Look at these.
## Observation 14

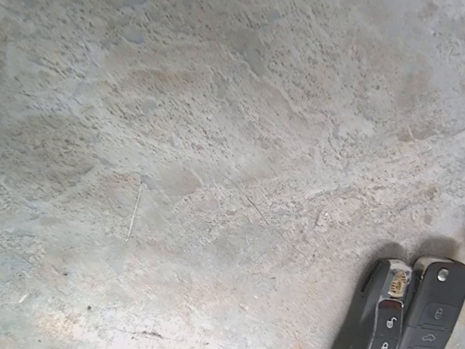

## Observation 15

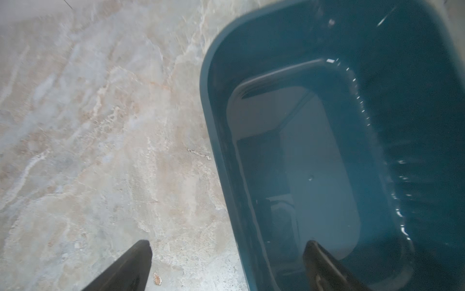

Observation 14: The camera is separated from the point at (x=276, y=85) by 16.6cm.
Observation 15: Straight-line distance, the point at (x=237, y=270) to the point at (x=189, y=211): 7.2cm.
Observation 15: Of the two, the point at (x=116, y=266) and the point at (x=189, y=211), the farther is the point at (x=189, y=211).
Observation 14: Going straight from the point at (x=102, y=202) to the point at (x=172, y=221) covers 2.8cm.
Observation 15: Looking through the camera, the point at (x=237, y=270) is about 16.3cm away.
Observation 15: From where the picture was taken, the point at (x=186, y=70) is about 18.8cm away.
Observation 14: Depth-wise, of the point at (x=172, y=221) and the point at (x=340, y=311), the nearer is the point at (x=172, y=221).
